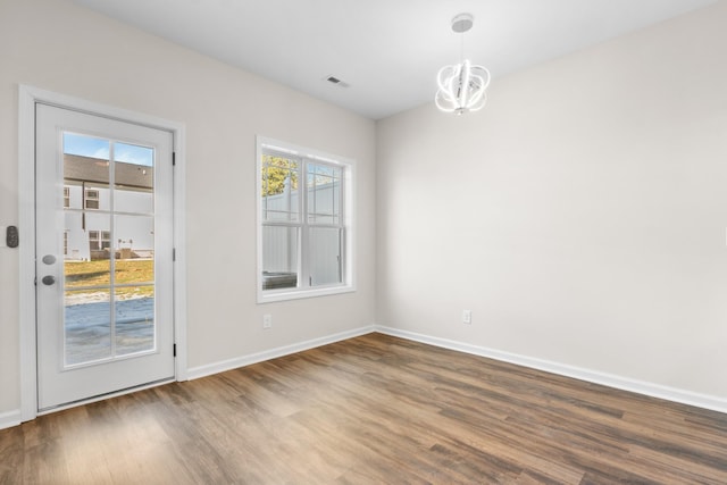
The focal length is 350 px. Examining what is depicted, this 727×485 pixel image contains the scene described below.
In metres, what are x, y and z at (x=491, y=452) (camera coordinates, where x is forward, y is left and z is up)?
(1.93, -0.72, -1.18)

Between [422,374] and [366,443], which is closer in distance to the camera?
[366,443]

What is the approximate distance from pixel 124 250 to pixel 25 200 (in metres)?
0.65

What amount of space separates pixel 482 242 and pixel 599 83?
169 centimetres

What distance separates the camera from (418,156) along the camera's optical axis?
4207 mm

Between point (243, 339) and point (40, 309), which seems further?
point (243, 339)

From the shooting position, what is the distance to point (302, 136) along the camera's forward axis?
12.6 ft

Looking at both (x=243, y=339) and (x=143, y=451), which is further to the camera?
(x=243, y=339)

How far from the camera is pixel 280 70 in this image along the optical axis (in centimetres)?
338

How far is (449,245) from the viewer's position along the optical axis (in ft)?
12.8

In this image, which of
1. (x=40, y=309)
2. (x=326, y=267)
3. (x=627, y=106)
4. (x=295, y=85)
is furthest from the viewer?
(x=326, y=267)

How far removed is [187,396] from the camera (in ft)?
8.66

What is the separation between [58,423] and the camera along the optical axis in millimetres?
2234

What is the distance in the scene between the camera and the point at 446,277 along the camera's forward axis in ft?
12.9

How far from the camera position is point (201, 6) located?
8.09ft

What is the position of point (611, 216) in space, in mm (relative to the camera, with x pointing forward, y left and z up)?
(2850, -2046, 215)

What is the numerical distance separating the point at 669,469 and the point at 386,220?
3403mm

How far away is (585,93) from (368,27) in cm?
194

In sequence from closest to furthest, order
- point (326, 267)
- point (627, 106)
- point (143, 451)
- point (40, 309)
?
point (143, 451) < point (40, 309) < point (627, 106) < point (326, 267)

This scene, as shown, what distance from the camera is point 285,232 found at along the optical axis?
13.3 ft

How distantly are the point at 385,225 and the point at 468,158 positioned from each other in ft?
4.54

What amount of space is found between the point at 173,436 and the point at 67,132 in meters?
2.20

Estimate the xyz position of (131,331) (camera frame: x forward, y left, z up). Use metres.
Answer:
(2.72, 1.83, -0.70)
